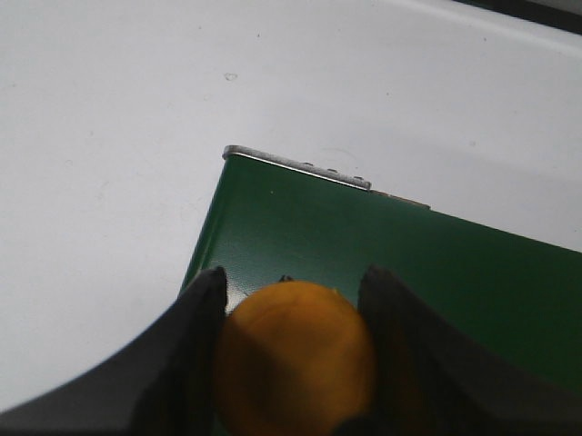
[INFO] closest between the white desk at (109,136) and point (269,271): point (269,271)
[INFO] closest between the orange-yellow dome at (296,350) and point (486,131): orange-yellow dome at (296,350)
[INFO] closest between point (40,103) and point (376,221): point (376,221)
